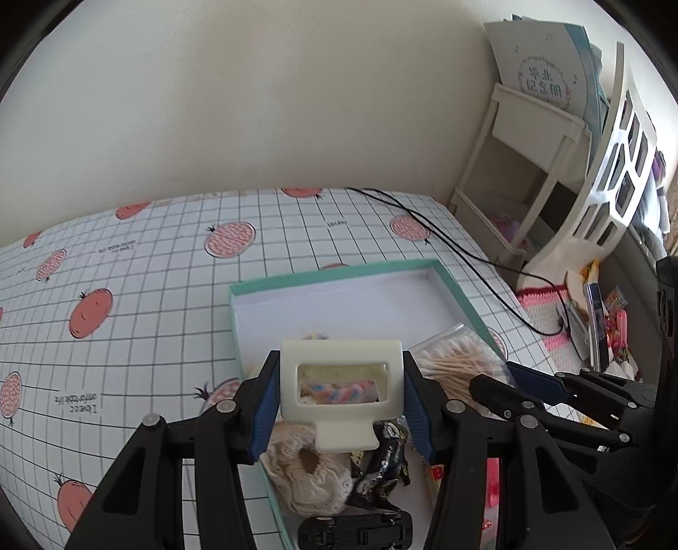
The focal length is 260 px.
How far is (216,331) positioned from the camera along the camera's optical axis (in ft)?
0.709

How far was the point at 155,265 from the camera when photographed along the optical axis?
25.0 cm

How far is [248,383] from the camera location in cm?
8.8

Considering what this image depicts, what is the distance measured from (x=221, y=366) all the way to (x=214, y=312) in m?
0.058

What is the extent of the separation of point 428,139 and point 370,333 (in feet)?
1.365

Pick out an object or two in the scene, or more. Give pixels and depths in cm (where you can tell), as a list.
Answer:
- cream lace scrunchie (301,473)
- white shelf rack (526,169): 49.3 cm
- cream plastic clip (339,398)
- shallow teal-rimmed box (339,275): 25.5 cm
- black foil wrapper (385,461): 13.9 cm

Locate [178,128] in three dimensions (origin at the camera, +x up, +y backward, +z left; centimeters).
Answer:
(26.3, -30.0, 25.8)

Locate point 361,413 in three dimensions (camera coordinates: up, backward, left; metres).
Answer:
(-0.051, -0.099, -0.010)

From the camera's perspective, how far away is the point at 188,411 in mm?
164

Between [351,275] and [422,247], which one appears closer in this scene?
[351,275]

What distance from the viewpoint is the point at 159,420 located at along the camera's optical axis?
6.4 centimetres

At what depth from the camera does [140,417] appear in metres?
0.147

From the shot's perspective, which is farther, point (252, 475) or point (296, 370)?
point (252, 475)

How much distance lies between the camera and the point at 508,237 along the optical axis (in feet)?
1.453

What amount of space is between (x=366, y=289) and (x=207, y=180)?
344mm

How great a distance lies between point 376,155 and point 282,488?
50.5 centimetres

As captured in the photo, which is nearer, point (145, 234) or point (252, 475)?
point (252, 475)

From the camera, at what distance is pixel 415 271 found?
0.953 feet
